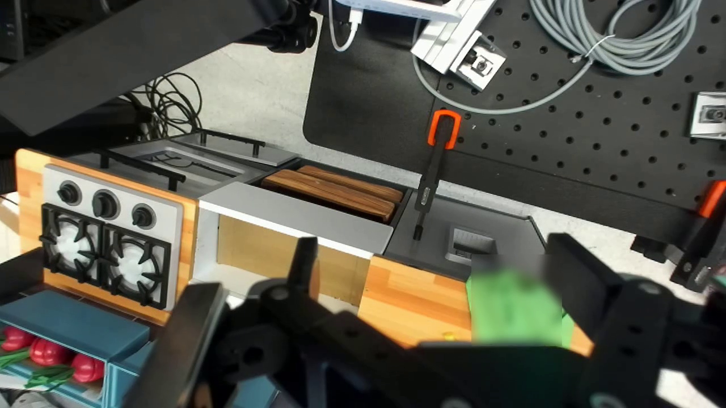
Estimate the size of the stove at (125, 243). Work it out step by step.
True span ≈ 27.4 cm
Edge pixels: (42, 218), (178, 259)
Span in pixels = √((178 − 42)² + (259 − 218)²) = 142 px
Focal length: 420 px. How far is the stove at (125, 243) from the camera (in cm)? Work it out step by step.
Distance = focal length × true span ÷ span in pixels = 420 × 27.4 ÷ 142 = 81.0 cm
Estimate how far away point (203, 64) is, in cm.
124.3
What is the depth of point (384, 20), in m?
0.466
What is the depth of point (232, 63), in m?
1.220
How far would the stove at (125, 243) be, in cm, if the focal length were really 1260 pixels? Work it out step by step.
Distance = focal length × true span ÷ span in pixels = 1260 × 27.4 ÷ 142 = 243.1 cm
